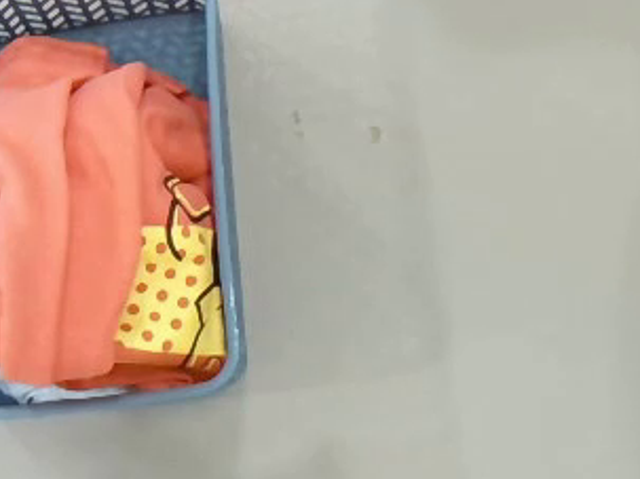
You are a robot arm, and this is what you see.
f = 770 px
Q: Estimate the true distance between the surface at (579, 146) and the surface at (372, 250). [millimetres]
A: 175 millimetres.
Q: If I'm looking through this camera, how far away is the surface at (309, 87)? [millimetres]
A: 560 millimetres.
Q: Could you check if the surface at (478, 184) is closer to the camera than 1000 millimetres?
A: Yes.
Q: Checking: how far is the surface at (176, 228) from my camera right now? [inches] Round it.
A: 16 inches.
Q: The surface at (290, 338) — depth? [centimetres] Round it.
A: 52 centimetres.
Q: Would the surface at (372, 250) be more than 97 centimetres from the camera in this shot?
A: No.
